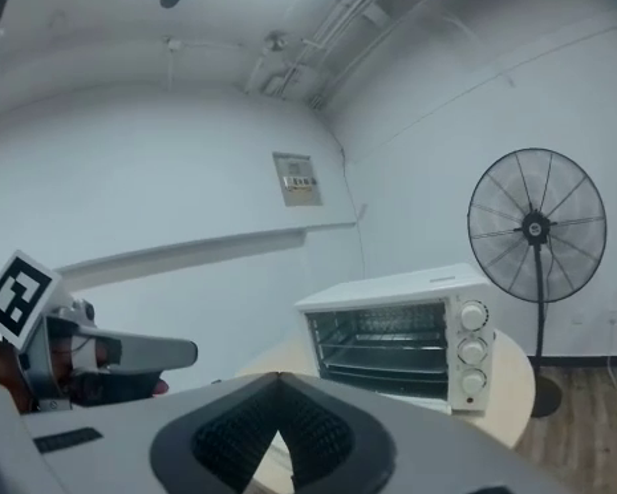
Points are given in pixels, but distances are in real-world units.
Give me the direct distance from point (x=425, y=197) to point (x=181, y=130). Best guess: 213.3 cm.
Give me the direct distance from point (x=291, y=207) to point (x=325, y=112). Best guess: 158.1 cm.
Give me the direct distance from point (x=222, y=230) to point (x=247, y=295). Best guess: 56.1 cm.
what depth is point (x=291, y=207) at Roughly 181.8 cm.
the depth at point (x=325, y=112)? 243.8 cm.
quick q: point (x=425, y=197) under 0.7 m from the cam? No
